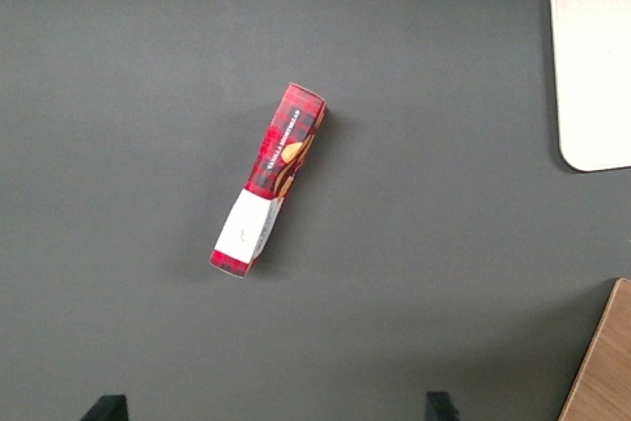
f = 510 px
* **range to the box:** 52.6 cm.
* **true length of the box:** 20.8 cm.
